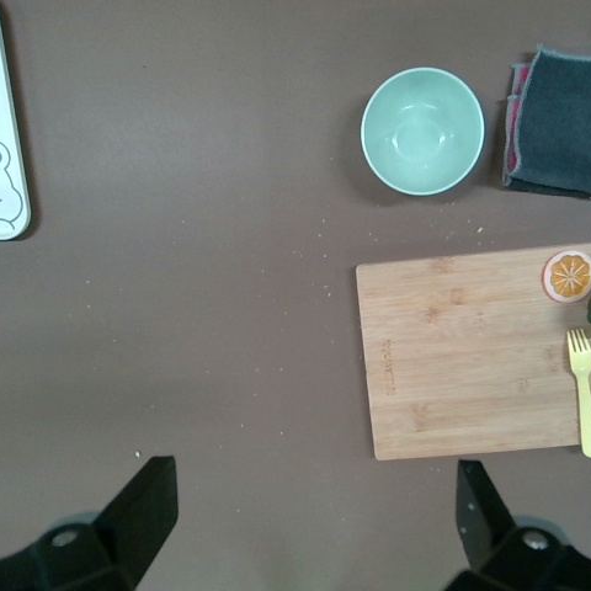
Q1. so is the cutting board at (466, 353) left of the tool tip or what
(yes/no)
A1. no

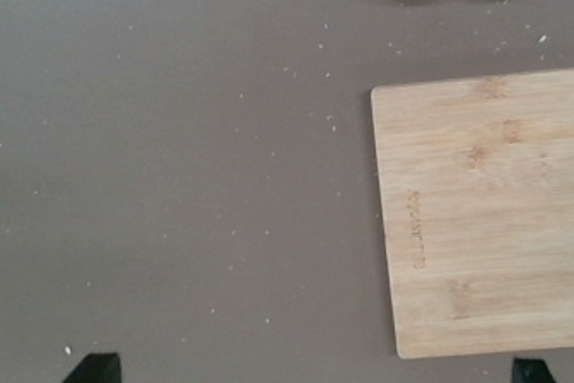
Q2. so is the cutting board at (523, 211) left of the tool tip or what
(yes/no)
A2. no

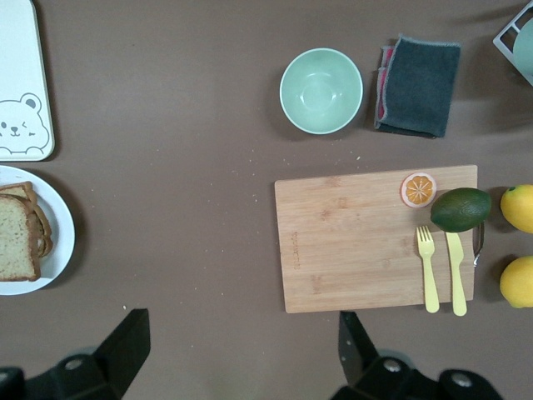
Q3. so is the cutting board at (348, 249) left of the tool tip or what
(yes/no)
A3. no

